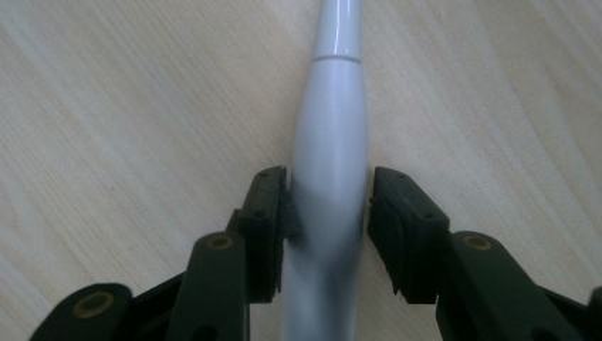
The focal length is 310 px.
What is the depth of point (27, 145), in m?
0.121
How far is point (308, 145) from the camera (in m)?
0.086
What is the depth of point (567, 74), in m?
0.111
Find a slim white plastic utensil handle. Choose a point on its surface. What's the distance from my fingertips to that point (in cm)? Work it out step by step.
Where the fingertips would meet: at (324, 188), depth ≈ 11.2 cm
Slim white plastic utensil handle: at (331, 141), depth ≈ 8.4 cm
Ahead = object depth − fingertip depth = 8.4 − 11.2 = -2.8 cm
Right of the fingertips ≈ 0.0 cm
Down from the fingertips ≈ -1.4 cm
Distance = √(ahead² + right² + down²) = √((-2.8)² + 0.0² + (-1.4)²) = 3.1 cm
